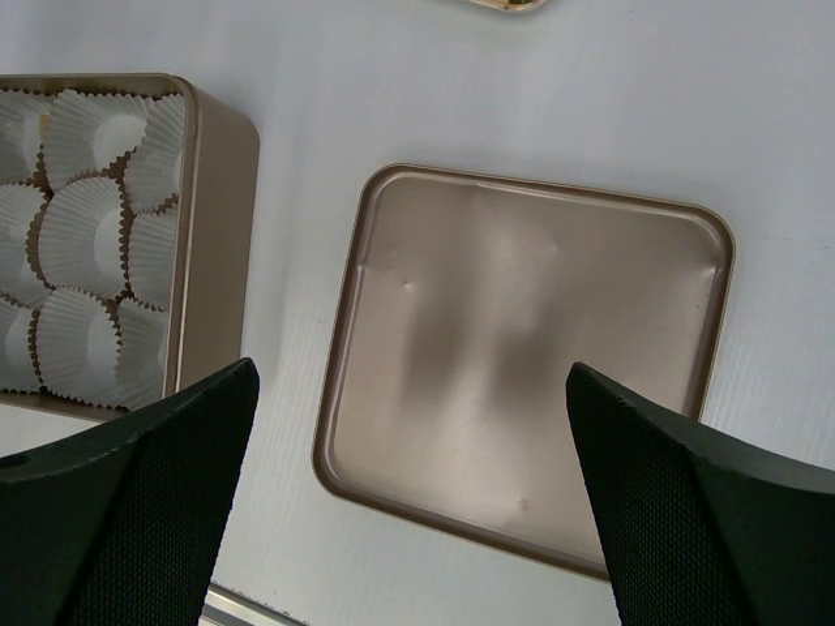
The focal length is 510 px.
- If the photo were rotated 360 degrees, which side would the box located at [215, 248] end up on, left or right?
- left
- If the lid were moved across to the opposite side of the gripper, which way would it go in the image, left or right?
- left
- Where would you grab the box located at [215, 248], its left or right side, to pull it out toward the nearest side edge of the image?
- left
